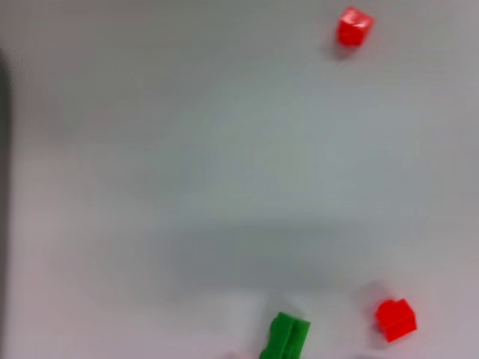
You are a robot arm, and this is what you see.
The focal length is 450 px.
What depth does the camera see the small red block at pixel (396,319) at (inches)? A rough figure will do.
~8 in

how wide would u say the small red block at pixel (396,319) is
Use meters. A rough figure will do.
~0.02 m

